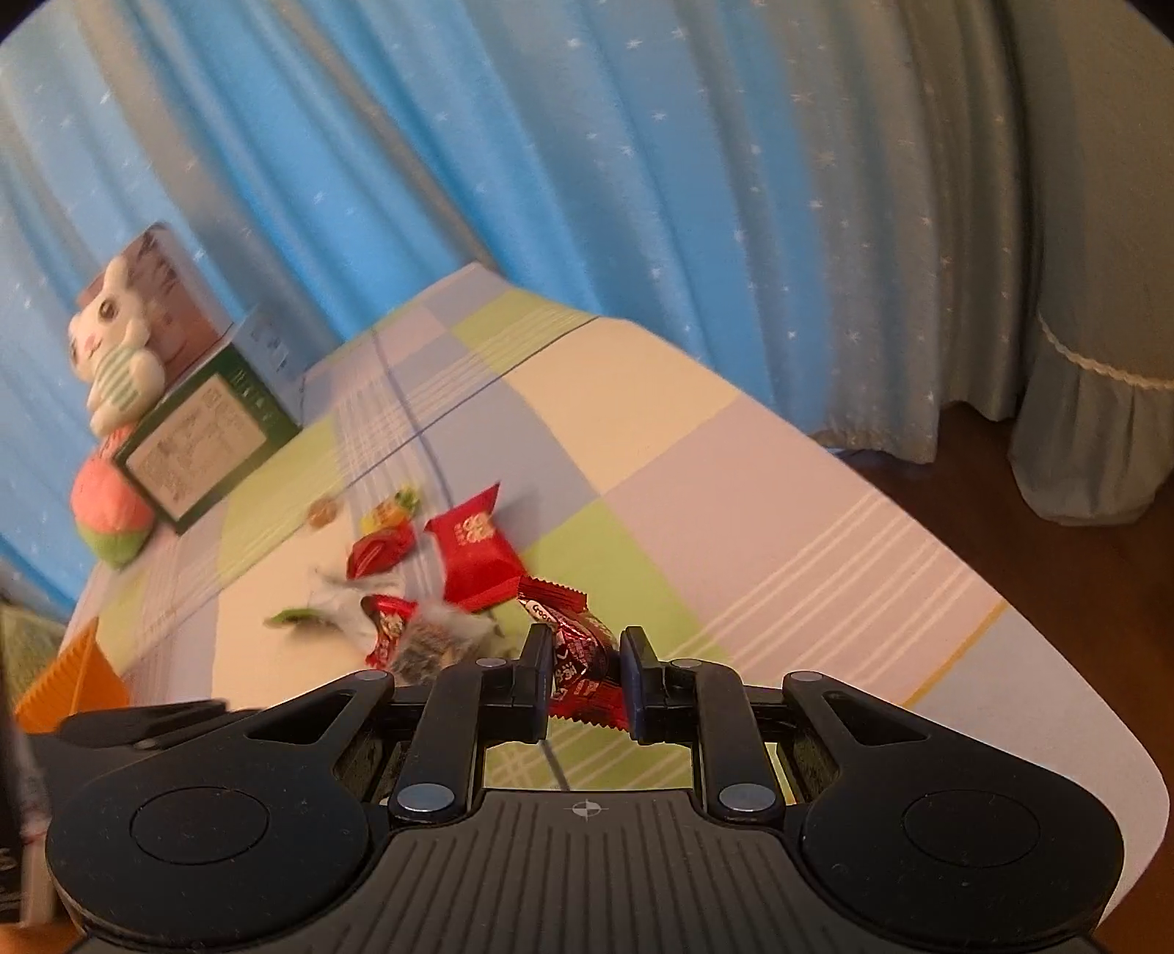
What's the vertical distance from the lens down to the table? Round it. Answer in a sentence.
It's 19 centimetres up.
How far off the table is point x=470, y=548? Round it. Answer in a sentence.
Its height is 2 centimetres.
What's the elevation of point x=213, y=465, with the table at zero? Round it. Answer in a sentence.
It's 4 centimetres up.
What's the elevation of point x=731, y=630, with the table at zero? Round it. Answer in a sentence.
It's 0 centimetres up.
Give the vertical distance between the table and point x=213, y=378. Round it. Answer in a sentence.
It's 11 centimetres up.
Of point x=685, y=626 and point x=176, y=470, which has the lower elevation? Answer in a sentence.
Point x=685, y=626 is lower.
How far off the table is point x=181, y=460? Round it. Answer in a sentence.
It's 7 centimetres up.
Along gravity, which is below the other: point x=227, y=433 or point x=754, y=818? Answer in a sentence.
Point x=227, y=433 is lower.
